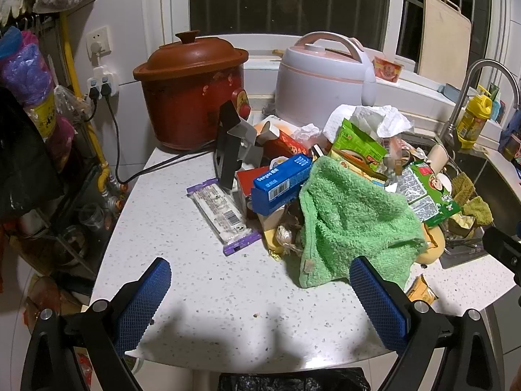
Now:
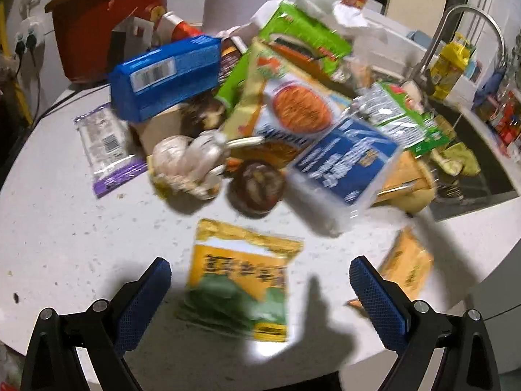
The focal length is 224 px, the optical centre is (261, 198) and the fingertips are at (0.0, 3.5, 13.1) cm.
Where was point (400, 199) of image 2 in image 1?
[417, 256]
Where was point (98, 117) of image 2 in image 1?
[211, 192]
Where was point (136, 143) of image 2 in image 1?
[250, 218]
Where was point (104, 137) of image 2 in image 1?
[224, 212]
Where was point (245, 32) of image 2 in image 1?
[320, 142]
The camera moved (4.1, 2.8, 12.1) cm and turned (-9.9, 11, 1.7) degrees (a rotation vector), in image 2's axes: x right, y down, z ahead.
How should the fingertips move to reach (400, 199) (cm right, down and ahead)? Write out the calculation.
In image 1: (417, 256)
Lens distortion: too large to triangulate
Depth by eye ≈ 18.3 cm
Right of the camera ≈ 13.2 cm
Down from the camera ≈ 0.1 cm
From the fingertips = (right, down, depth) − fingertips = (13.2, 0.1, 18.3) − (0.0, 3.5, 13.1) = (13.2, -3.4, 5.2) cm
Would closing now pinch that exact spot? no
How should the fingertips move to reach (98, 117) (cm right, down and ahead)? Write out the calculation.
In image 1: (211, 192)
Lens distortion: too large to triangulate
Depth by eye ≈ 18.5 cm
Right of the camera ≈ -17.8 cm
Down from the camera ≈ -8.9 cm
From the fingertips = (right, down, depth) − fingertips = (-17.8, -8.9, 18.5) − (0.0, 3.5, 13.1) = (-17.8, -12.4, 5.4) cm
Would closing now pinch that exact spot? no
